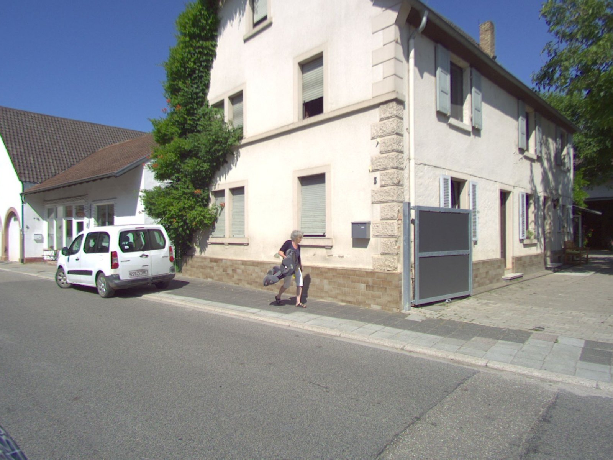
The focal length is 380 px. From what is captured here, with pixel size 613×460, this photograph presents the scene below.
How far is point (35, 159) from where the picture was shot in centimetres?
2267

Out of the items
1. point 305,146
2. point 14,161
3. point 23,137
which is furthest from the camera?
point 23,137

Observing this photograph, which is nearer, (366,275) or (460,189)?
(366,275)

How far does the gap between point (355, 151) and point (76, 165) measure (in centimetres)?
2221

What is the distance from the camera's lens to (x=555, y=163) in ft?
49.7

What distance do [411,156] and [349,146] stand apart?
1246mm

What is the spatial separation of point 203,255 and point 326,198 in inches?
212

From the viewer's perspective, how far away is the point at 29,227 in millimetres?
21165

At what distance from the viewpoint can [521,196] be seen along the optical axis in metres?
12.1

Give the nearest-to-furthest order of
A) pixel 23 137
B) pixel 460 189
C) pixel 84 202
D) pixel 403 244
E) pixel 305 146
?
pixel 403 244
pixel 305 146
pixel 460 189
pixel 84 202
pixel 23 137

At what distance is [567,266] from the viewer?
15097 millimetres

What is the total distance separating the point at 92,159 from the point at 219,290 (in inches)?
711

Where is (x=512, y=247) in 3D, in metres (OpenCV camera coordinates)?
(6.07, 0.49, 11.65)

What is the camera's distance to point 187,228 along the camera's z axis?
12.2 m

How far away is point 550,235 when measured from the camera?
14658mm

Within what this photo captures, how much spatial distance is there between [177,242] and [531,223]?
11.9 metres

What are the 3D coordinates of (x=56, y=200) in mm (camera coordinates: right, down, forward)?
(-13949, -1589, 20581)

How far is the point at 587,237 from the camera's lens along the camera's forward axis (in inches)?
741

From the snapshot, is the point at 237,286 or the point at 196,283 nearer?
the point at 237,286

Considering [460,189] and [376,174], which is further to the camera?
[460,189]

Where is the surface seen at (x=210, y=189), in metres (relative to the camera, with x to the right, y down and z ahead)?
(-2.99, -1.22, 11.79)

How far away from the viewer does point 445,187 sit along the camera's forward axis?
8418 millimetres

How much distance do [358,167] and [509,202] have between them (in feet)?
20.9
